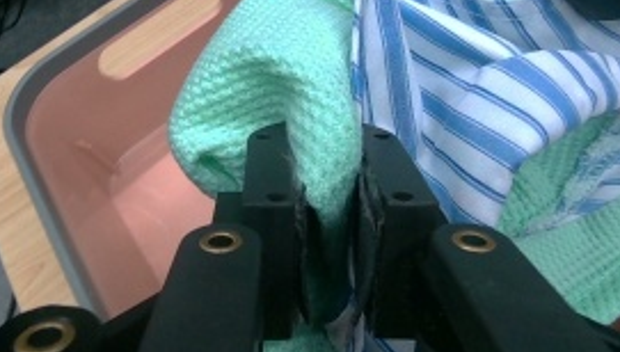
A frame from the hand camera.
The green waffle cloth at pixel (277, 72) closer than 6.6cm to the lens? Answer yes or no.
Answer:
no
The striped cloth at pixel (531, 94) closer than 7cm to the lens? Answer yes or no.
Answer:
no
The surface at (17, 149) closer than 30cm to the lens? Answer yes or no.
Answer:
yes
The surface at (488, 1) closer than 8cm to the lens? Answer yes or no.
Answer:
no
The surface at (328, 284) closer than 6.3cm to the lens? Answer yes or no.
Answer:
no
